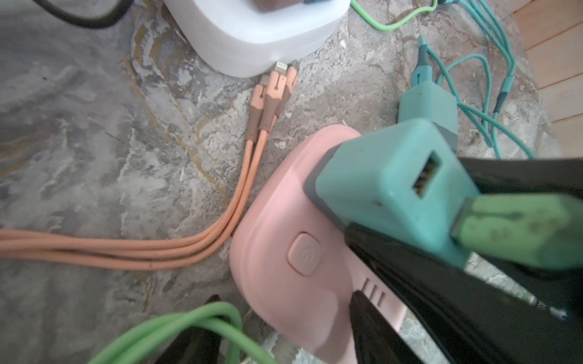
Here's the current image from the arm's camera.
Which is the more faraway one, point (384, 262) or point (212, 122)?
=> Point (212, 122).
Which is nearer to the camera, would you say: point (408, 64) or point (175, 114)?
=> Point (175, 114).
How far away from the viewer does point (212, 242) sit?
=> Approx. 10.1 cm.
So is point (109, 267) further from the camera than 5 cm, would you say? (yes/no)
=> Yes.
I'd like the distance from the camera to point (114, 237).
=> Approx. 8.6 cm.
